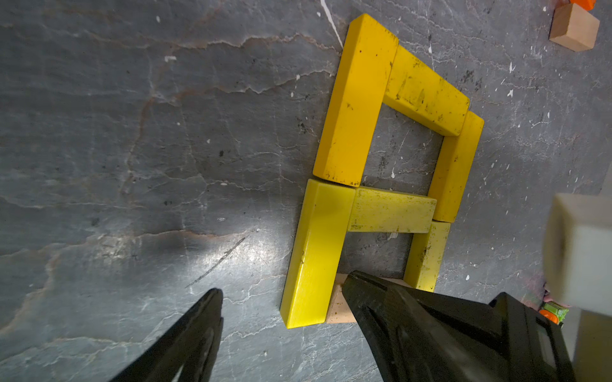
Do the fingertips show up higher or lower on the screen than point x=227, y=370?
higher
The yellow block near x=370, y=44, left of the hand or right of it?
right
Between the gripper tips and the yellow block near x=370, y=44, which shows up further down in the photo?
the gripper tips
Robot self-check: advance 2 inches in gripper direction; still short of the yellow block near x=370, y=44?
yes
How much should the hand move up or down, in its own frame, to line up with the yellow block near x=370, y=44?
3.9 inches up
